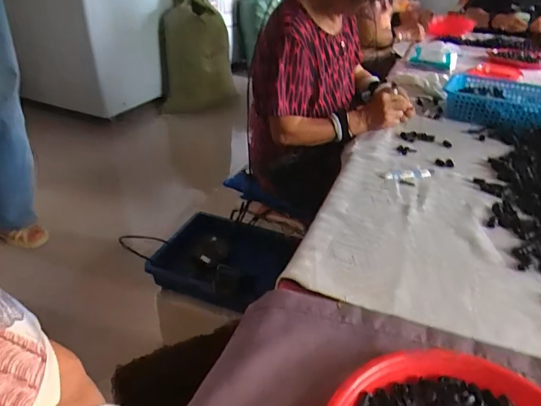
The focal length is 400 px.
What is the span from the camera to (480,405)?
36.5 centimetres

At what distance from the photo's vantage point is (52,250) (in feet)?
4.10

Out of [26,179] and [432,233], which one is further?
[26,179]

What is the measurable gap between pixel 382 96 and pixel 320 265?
0.55 meters

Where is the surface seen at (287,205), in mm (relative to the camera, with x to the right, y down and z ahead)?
(48, 8, 1090)

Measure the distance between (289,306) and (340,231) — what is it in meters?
0.18

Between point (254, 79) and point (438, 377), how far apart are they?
84.2 centimetres

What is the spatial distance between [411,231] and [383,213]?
0.190ft

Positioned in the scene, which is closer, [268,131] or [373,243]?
[373,243]

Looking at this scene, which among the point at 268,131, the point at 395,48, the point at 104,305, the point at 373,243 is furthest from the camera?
the point at 395,48

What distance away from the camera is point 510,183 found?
0.75 m

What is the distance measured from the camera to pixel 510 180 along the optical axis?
763 mm

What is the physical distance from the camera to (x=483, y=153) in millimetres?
886

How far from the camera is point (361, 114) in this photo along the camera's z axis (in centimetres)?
97.0

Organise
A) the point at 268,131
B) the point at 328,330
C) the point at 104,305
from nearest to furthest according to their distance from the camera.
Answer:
the point at 328,330 → the point at 268,131 → the point at 104,305

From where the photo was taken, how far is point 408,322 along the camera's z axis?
0.46 meters

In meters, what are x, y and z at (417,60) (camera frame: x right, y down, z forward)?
(0.543, -0.525, 1.455)

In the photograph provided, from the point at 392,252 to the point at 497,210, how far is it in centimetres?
23.5

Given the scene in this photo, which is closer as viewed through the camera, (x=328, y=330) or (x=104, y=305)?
(x=328, y=330)

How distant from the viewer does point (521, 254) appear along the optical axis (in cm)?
57.9

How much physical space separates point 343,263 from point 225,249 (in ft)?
1.52

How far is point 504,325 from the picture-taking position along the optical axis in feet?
1.55

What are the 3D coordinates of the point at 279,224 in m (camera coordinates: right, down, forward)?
(0.025, 0.059, 1.091)
